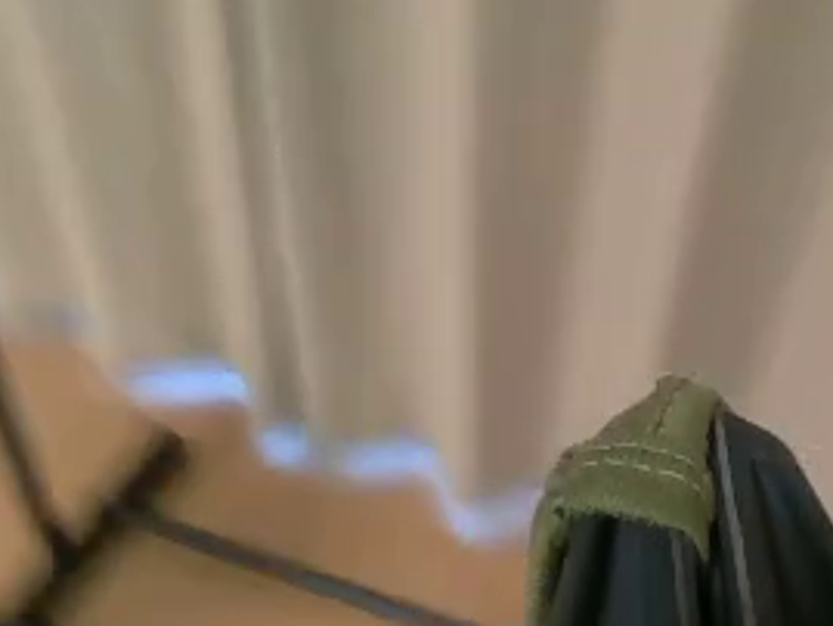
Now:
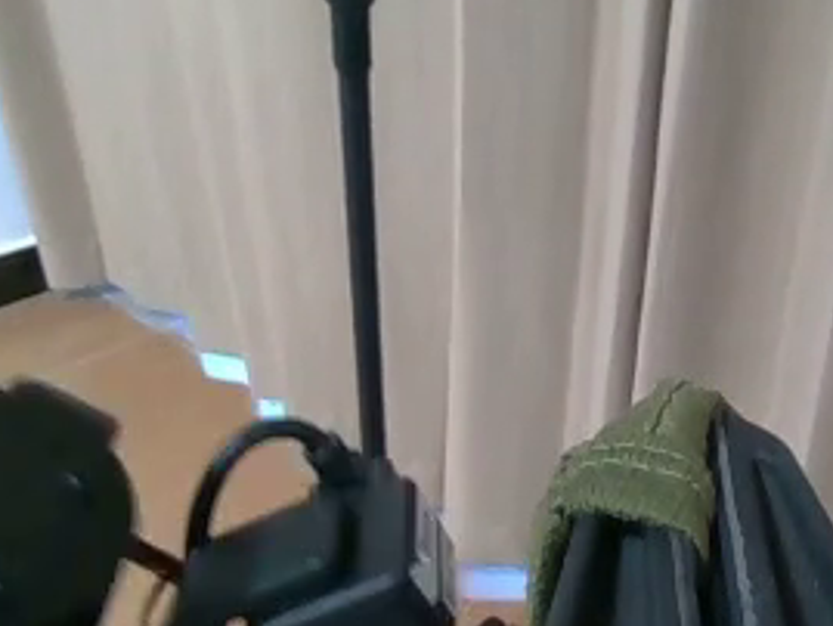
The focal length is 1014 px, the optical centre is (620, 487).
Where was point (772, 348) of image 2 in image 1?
[407, 62]
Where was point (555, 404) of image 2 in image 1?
[168, 159]
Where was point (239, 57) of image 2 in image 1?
out of view
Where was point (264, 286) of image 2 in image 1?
out of view
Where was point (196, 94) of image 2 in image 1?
out of view
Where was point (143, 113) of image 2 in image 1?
out of view
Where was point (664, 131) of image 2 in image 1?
out of view
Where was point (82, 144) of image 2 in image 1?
out of view
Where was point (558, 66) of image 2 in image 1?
out of view
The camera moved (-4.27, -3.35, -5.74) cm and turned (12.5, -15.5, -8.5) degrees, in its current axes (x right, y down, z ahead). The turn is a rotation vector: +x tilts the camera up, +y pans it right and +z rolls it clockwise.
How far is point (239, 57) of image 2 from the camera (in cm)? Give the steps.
In image 1: out of view, so can't triangulate
Depth ≈ 102.5 cm
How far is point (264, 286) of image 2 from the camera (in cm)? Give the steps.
In image 1: out of view, so can't triangulate
Depth ≈ 122.0 cm
